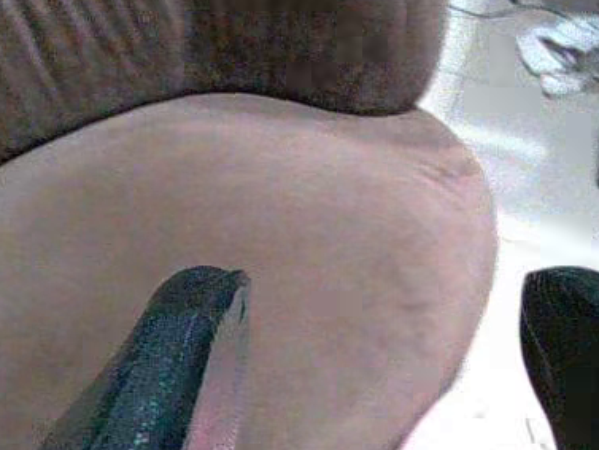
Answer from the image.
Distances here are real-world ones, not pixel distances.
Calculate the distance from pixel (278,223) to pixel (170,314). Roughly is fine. 55 cm
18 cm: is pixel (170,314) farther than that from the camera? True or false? False
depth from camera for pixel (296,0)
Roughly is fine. 75 cm
